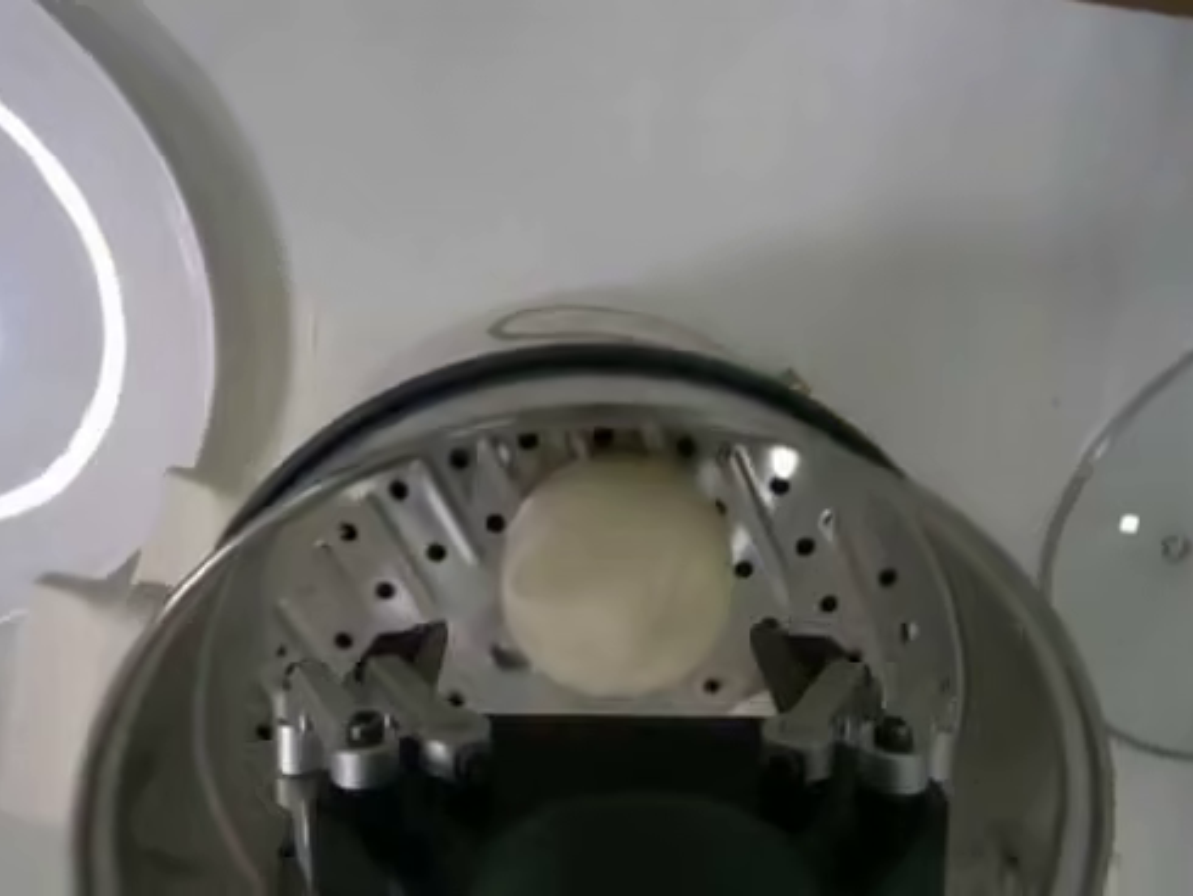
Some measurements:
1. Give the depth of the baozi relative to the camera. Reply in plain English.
The camera's distance to the baozi comes out to 0.230 m.
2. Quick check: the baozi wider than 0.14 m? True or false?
false
